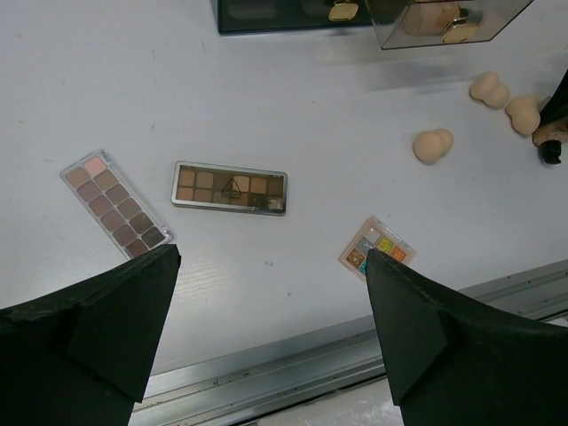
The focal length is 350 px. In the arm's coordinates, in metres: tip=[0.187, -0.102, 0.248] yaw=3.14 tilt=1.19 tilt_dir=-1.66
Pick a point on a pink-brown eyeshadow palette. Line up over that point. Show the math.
Pink-brown eyeshadow palette: pixel (95, 181)
Going straight down, the gripper lands at: (233, 296)
Error right in the picture ~ -0.155 m
Error up in the picture ~ 0.119 m
Picture right, in the arm's axes = (cos(yaw), sin(yaw)) = (cos(3.14), sin(3.14)) = (-1.000, 0.002)
Picture up, in the arm's axes = (-sin(yaw), cos(yaw)) = (-0.002, -1.000)
Move = error right * picture right + error up * picture up = -0.155 * (-1.000, 0.002) + 0.119 * (-0.002, -1.000) = (0.155, -0.119) m
Goal = tip + move = (0.187, -0.102) + (0.155, -0.119) = (0.342, -0.221) m
Distance to move = sqrt(0.155**2 + (-0.119)**2) = 0.195 m
Lined up before moving (within 0.02 m)? 0.195 >= 0.02, so no
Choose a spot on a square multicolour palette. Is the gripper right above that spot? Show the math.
Square multicolour palette: pixel (375, 235)
Going straight down, the gripper lands at: (233, 296)
Error right in the picture ~ 0.168 m
Error up in the picture ~ 0.074 m
Picture right, in the arm's axes = (cos(yaw), sin(yaw)) = (cos(3.14), sin(3.14)) = (-1.000, 0.002)
Picture up, in the arm's axes = (-sin(yaw), cos(yaw)) = (-0.002, -1.000)
Move = error right * picture right + error up * picture up = 0.168 * (-1.000, 0.002) + 0.074 * (-0.002, -1.000) = (-0.168, -0.074) m
Goal = tip + move = (0.187, -0.102) + (-0.168, -0.074) = (0.019, -0.176) m
Distance to move = sqrt((-0.168)**2 + (-0.074)**2) = 0.184 m
Lined up (within 0.02 m)? 0.184 >= 0.02, so no
